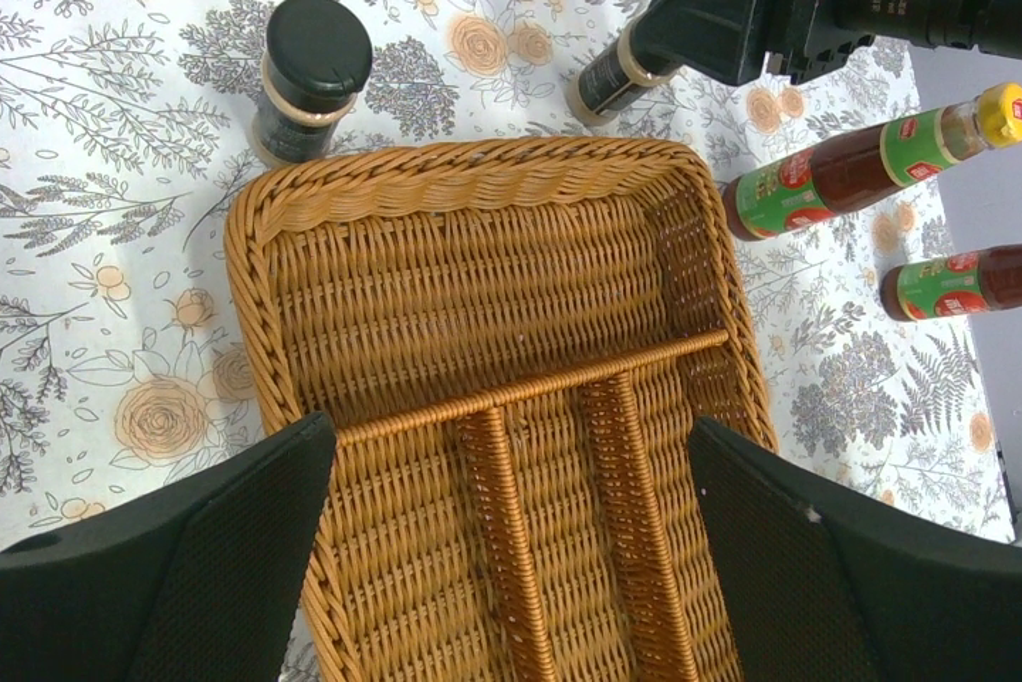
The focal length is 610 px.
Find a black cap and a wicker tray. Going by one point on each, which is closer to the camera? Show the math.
Black cap: at (320, 43), depth ≈ 23.8 cm
Wicker tray: at (490, 294), depth ≈ 37.0 cm
Depths: 23.8 < 37.0
Closer: black cap
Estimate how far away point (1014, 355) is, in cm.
67.3
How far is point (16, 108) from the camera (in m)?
0.28
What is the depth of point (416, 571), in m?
0.34
